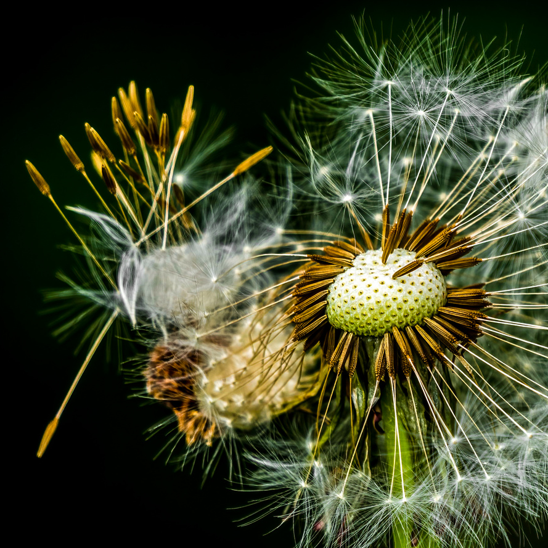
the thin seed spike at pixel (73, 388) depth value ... 2.4 in
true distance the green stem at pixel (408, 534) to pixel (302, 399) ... 0.6 in
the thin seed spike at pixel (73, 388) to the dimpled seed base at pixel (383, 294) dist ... 1.0 in
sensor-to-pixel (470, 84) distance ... 2.8 in
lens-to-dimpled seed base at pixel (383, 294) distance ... 2.3 in
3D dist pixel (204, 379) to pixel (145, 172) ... 0.8 in
